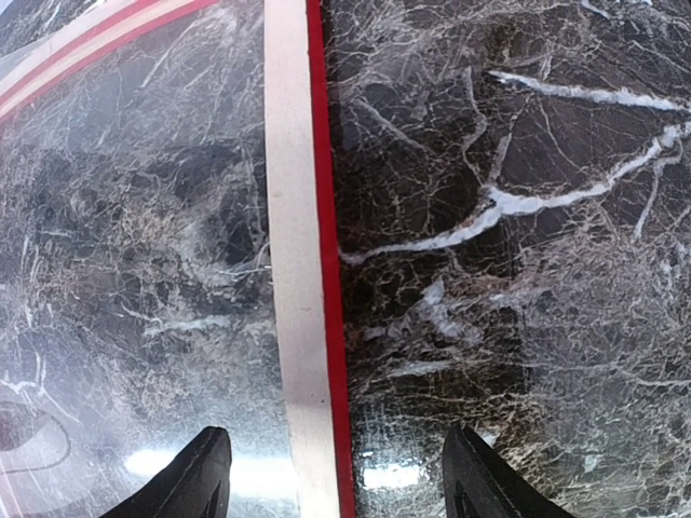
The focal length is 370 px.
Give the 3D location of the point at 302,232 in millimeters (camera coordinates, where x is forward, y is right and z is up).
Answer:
(118, -10, 9)

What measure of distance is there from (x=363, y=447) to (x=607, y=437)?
0.094 meters

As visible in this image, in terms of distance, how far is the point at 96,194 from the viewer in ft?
0.515

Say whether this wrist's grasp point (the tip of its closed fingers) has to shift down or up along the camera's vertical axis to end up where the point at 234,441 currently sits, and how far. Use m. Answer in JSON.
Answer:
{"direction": "down", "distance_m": 0.024}

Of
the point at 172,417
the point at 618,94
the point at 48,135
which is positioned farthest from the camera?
the point at 48,135

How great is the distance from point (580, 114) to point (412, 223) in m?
0.074

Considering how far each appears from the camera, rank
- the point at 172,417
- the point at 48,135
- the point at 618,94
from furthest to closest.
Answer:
the point at 48,135 > the point at 172,417 > the point at 618,94

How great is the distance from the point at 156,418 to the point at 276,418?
6.5 centimetres

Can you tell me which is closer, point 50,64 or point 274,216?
point 274,216

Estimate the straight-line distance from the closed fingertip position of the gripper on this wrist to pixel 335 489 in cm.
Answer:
4.0

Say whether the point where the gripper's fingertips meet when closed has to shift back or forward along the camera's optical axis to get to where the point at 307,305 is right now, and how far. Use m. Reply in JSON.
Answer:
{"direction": "forward", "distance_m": 0.024}

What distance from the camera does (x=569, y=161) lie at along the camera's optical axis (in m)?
0.105

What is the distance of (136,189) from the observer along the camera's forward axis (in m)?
0.149

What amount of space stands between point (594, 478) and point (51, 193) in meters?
0.300

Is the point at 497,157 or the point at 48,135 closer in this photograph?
the point at 497,157

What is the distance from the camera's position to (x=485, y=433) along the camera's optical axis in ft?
0.371

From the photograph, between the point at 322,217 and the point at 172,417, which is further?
the point at 172,417

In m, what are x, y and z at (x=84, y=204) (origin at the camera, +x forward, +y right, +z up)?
(0.160, -0.130, 0.029)

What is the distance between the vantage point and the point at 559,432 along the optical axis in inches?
4.17

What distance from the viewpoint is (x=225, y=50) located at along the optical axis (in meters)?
0.138

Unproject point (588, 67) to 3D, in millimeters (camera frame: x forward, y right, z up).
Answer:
(101, 93, 71)

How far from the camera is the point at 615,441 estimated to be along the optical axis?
3.91 inches

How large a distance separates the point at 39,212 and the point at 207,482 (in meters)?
0.194

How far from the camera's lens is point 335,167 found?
0.126 meters

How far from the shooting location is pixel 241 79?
0.444 ft

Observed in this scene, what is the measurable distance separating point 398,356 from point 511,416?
0.046 meters

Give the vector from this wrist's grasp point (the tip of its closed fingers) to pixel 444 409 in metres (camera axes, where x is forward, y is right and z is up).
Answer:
(0.023, 0.037, 0.000)
